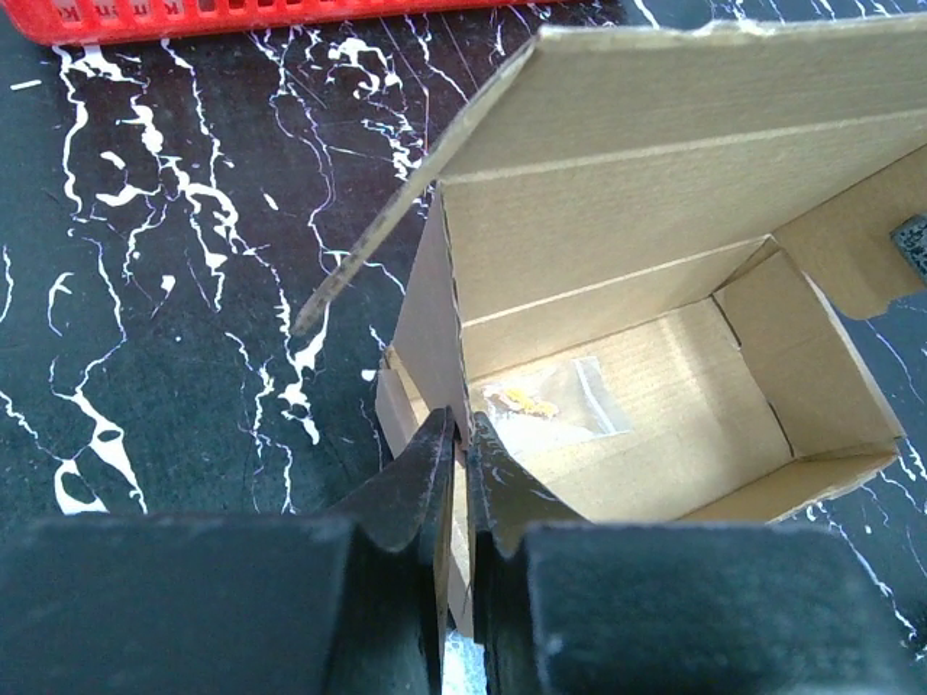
Pulling the red basket seen at (49, 22) to centre it in the picture: is the trailing edge its right or left side?
(A) right (B) left

(B)

Suppose the box seen at (655, 203) and a cup placed at the exact middle of the image trade positions. Which way does the cup travel, left or right?
(A) left (B) right

(B)

